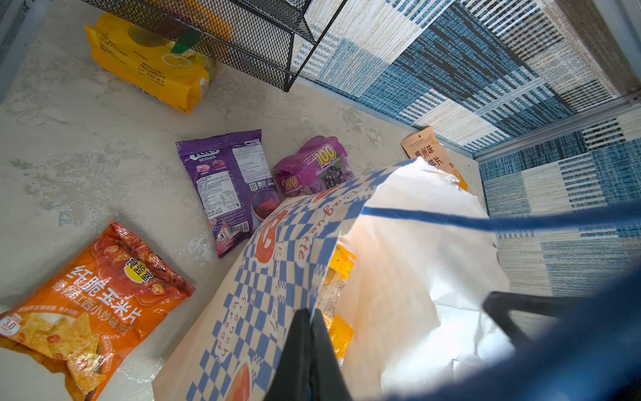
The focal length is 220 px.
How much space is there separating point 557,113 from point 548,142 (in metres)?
0.092

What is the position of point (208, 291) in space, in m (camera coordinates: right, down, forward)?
(-0.145, 0.134, 0.327)

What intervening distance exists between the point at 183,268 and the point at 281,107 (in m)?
0.328

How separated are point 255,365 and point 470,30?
1.968 feet

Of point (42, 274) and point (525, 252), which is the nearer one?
point (42, 274)

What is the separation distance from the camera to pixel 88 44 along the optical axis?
332mm

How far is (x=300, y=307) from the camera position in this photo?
9.4 cm

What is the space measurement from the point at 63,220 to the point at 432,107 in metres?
0.786

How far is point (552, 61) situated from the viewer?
484mm

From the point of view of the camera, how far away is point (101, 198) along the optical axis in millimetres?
297

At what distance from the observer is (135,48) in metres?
0.301

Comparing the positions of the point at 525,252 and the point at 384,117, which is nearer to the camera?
the point at 384,117

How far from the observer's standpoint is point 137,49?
303mm

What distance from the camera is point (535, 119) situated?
0.652 meters

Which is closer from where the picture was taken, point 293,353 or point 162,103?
point 293,353

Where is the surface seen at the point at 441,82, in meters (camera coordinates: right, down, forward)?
(0.328, -0.256, 0.548)

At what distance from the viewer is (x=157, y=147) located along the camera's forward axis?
1.119ft
